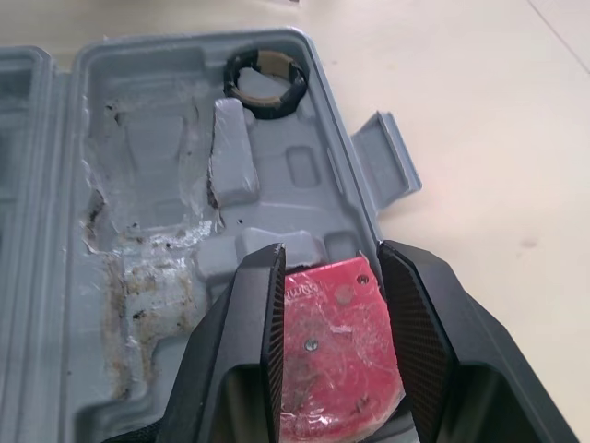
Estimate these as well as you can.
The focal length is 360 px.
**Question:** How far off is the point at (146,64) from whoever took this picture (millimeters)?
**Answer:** 187

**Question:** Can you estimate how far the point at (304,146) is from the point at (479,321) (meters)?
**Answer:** 0.138

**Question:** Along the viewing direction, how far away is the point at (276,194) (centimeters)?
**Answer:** 17.0

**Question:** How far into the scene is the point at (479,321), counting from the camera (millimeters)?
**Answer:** 64

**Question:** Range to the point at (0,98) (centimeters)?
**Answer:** 17.5

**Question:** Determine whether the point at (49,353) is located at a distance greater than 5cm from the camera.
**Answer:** yes

